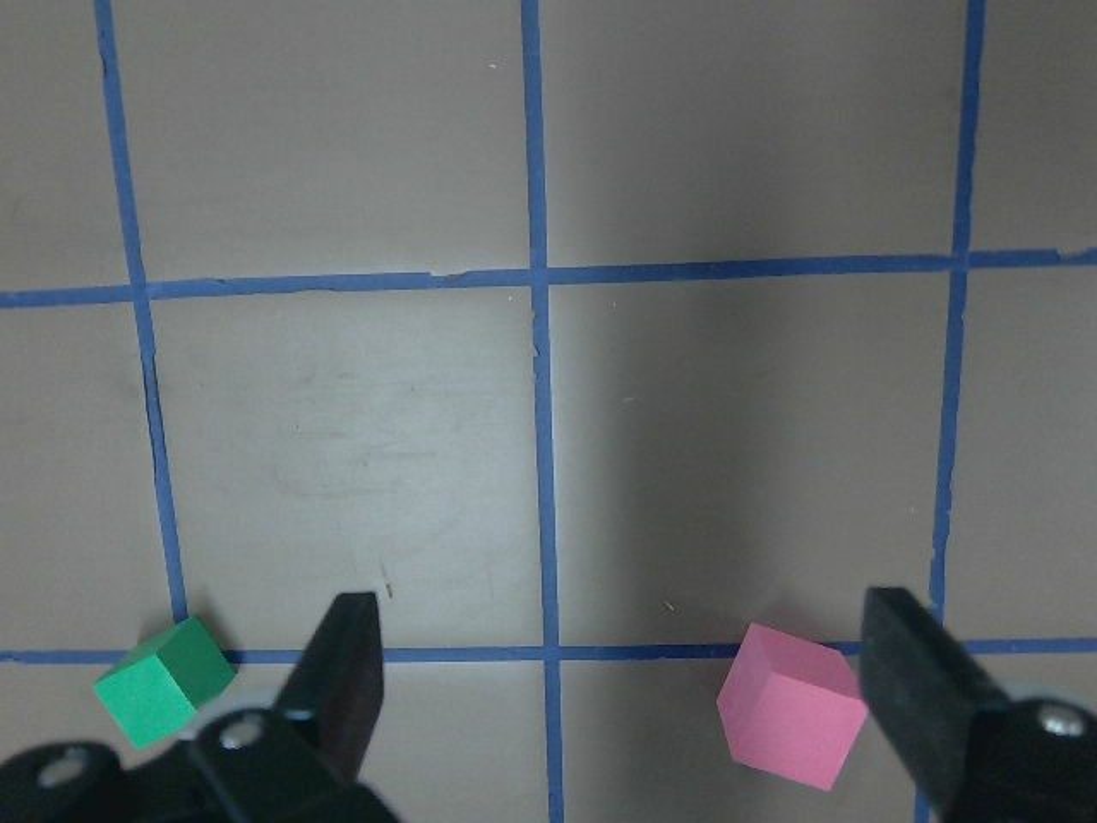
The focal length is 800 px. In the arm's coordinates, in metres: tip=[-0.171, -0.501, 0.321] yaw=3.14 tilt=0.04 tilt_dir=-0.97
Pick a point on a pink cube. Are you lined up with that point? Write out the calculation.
Pink cube: pixel (791, 703)
Where the gripper would land: (605, 379)
Offset right in the image ≈ 0.100 m
Offset up in the image ≈ -0.174 m
Image right, in the arm's axes = (cos(yaw), sin(yaw)) = (cos(3.14), sin(3.14)) = (-1.000, 0.002)
Image up, in the arm's axes = (-sin(yaw), cos(yaw)) = (-0.002, -1.000)
Move = offset right × image right + offset up × image up = 0.100 × (-1.000, 0.002) + (-0.174) × (-0.002, -1.000) = (-0.100, 0.174) m
Target = tip + move = (-0.171, -0.501) + (-0.100, 0.174) = (-0.271, -0.327) m
Distance to move = √((-0.100)² + 0.174²) = 0.201 m
Lined up (within 0.02 m)? 0.201 ≥ 0.02, so no
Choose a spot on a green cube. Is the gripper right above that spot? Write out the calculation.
Green cube: pixel (155, 690)
Where the gripper would land: (605, 379)
Offset right in the image ≈ -0.266 m
Offset up in the image ≈ -0.172 m
Image right, in the arm's axes = (cos(yaw), sin(yaw)) = (cos(3.14), sin(3.14)) = (-1.000, 0.002)
Image up, in the arm's axes = (-sin(yaw), cos(yaw)) = (-0.002, -1.000)
Move = offset right × image right + offset up × image up = -0.266 × (-1.000, 0.002) + (-0.172) × (-0.002, -1.000) = (0.266, 0.171) m
Target = tip + move = (-0.171, -0.501) + (0.266, 0.171) = (0.095, -0.330) m
Distance to move = √(0.266² + 0.171²) = 0.316 m
Lined up (within 0.02 m)? 0.316 ≥ 0.02, so no
